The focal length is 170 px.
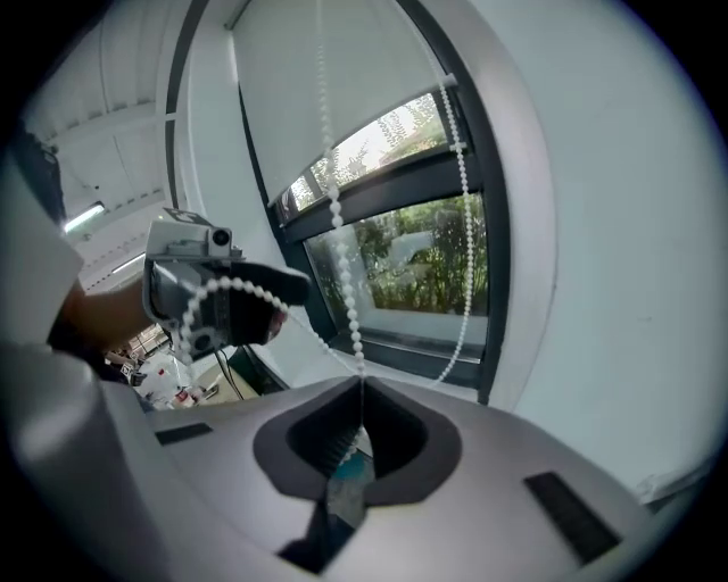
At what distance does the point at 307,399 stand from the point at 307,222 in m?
0.618

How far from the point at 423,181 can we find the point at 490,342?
1.269 feet

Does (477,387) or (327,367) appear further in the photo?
(327,367)

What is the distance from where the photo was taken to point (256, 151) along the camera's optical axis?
1.719ft

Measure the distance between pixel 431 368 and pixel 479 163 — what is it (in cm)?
62.4

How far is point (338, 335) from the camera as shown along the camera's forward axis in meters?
0.949

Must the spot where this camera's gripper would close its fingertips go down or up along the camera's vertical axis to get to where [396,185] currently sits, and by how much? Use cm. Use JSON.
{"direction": "up", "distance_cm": 30.0}

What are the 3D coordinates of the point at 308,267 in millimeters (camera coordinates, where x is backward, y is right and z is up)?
(-790, -274, 121)

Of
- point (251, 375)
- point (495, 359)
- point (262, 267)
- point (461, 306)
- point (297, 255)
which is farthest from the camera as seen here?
point (251, 375)

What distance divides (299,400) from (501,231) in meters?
0.347

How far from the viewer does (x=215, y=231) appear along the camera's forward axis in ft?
0.438

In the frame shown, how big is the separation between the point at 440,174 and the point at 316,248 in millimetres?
660

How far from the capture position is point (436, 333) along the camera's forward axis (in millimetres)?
722

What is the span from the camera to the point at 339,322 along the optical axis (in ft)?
3.139

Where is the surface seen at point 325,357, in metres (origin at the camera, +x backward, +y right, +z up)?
(-0.833, -0.206, -0.331)

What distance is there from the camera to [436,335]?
2.381ft

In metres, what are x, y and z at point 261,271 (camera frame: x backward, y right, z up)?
(-0.137, -0.093, 0.019)

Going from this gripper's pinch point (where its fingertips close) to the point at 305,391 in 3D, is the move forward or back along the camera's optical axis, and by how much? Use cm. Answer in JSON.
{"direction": "back", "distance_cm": 2.7}

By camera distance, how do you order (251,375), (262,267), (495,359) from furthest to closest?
(251,375) > (495,359) > (262,267)

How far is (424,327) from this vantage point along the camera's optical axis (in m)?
0.752

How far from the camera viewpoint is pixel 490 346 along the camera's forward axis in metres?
0.336

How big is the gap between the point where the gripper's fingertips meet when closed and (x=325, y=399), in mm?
33

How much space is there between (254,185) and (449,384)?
107.6cm

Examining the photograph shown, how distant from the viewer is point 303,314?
0.786 metres

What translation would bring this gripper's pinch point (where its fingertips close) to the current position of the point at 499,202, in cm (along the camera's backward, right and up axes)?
(-11.3, 22.5, 20.1)

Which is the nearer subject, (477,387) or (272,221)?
(477,387)

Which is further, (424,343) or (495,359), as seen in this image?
(424,343)
